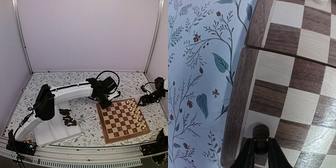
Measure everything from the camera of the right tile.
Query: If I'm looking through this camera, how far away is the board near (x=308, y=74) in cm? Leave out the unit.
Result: 9.8
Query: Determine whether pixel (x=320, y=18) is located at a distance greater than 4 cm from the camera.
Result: yes
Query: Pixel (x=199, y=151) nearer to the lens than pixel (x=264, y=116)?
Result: no
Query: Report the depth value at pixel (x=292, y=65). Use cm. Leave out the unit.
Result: 10.2
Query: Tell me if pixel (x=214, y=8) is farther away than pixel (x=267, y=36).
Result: yes
